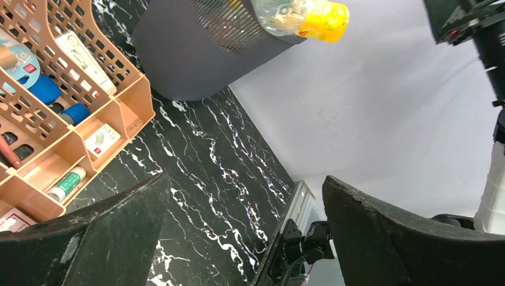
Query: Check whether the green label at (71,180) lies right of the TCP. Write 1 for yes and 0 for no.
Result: 0
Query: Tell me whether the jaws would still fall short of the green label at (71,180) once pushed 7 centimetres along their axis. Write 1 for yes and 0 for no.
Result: 1
